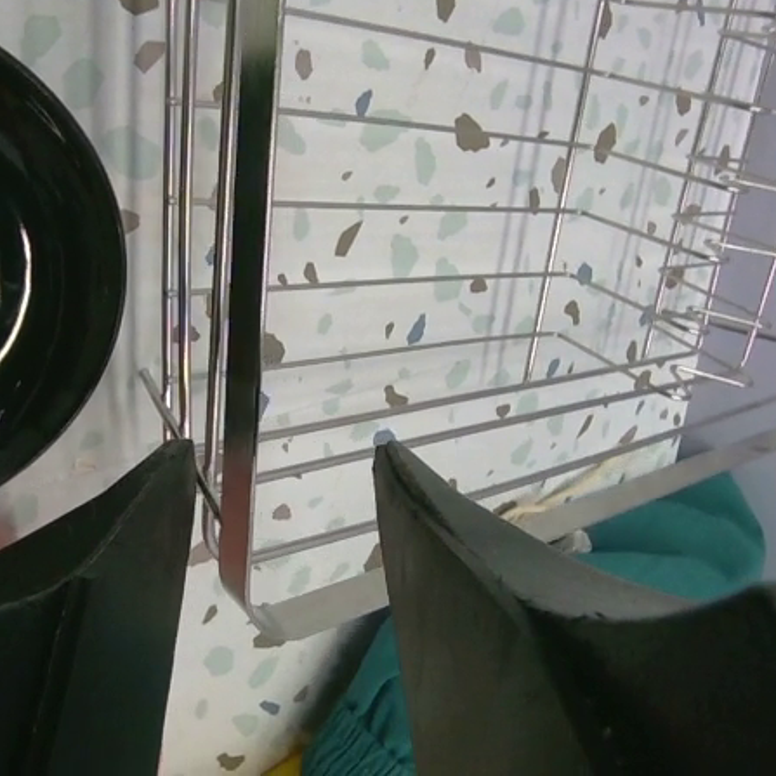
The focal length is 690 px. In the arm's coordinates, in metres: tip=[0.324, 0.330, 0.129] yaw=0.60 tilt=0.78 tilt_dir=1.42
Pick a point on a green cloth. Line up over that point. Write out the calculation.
Green cloth: pixel (693, 545)
Spot straight below the gripper: (114, 340)
Error right in the picture ≈ 0.376 m
Error up in the picture ≈ -0.199 m
Picture right, in the arm's axes = (cos(yaw), sin(yaw)) = (cos(0.60), sin(0.60)) = (0.825, 0.565)
Picture up, in the arm's axes = (-sin(yaw), cos(yaw)) = (-0.565, 0.825)
Move = error right × picture right + error up × picture up = 0.376 × (0.825, 0.565) + (-0.199) × (-0.565, 0.825) = (0.423, 0.048) m
New position = tip + move = (0.324, 0.330) + (0.423, 0.048) = (0.747, 0.378) m
Length of the move = √(0.423² + 0.048²) = 0.426 m
Lined up to begin with (within 0.02 m)? 0.426 ≥ 0.02, so no
